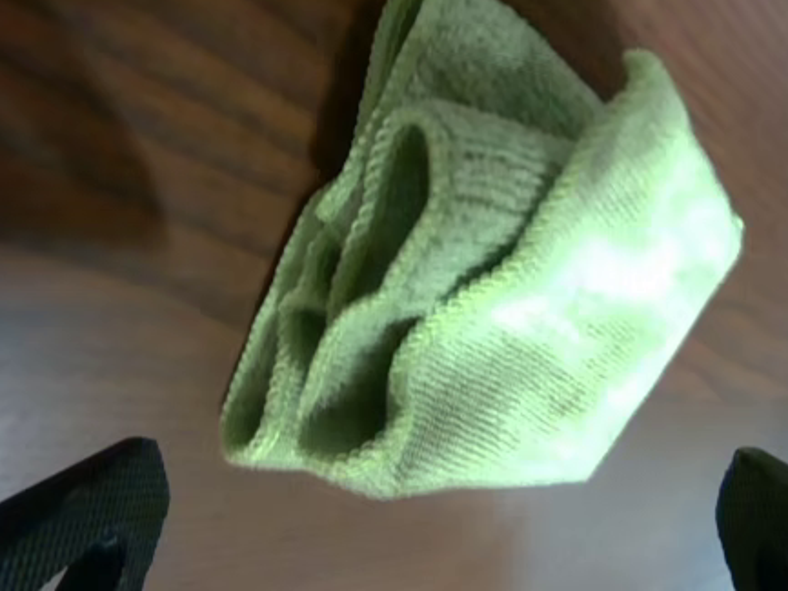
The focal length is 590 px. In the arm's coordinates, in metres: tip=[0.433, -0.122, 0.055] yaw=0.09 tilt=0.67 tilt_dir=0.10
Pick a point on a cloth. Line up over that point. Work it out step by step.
Cloth: at (512, 251)
Spot straight below the gripper: (332, 377)
Gap right in the image ≈ 0.036 m
Gap up in the image ≈ 0.022 m
Image right, in the arm's axes = (cos(yaw), sin(yaw)) = (cos(0.09), sin(0.09)) = (0.996, 0.090)
Image up, in the arm's axes = (-sin(yaw), cos(yaw)) = (-0.090, 0.996)
Move = gap right × image right + gap up × image up = 0.036 × (0.996, 0.090) + 0.022 × (-0.090, 0.996) = (0.034, 0.025) m
Goal = tip + move = (0.433, -0.122) + (0.034, 0.025) = (0.467, -0.097) m
Distance to move = √(0.034² + 0.025²) = 0.042 m
Already lined up (within 0.02 m)? 0.042 ≥ 0.02, so no
